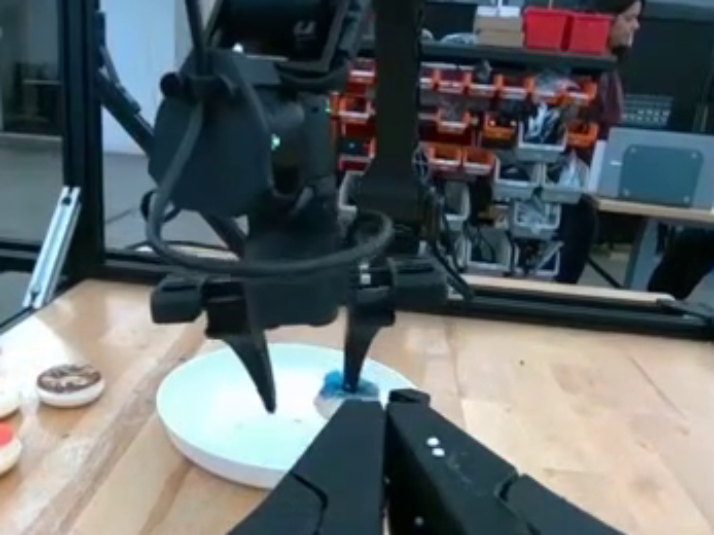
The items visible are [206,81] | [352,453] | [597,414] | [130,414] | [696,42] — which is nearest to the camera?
[352,453]

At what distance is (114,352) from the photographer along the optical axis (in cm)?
57.1

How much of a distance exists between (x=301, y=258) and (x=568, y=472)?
0.816 ft

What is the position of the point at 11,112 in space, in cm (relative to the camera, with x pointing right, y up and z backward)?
(-232.2, 104.0, -435.0)

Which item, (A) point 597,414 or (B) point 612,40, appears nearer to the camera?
(A) point 597,414

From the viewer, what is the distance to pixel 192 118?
310 millimetres

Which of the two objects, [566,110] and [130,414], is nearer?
[130,414]

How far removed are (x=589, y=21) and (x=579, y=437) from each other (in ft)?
6.38

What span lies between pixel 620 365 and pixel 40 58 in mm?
4591

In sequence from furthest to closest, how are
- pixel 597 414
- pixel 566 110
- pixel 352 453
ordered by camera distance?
1. pixel 566 110
2. pixel 597 414
3. pixel 352 453

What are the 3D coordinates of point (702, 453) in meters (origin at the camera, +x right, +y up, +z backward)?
(0.256, -0.139, -0.501)

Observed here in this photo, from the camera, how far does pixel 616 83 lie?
2.21 m

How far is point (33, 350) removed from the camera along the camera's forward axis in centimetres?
55.5

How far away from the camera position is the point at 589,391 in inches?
23.17

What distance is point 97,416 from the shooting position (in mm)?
464

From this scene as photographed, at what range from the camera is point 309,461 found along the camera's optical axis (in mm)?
76

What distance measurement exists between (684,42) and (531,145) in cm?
220.2

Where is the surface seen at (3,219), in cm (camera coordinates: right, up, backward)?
(-165.3, 22.5, -300.3)

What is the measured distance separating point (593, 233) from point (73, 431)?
2.11 metres

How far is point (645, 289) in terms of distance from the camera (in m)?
2.65

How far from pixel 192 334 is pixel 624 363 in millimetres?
421

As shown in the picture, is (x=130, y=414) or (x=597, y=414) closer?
(x=130, y=414)

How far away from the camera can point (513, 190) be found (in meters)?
2.19
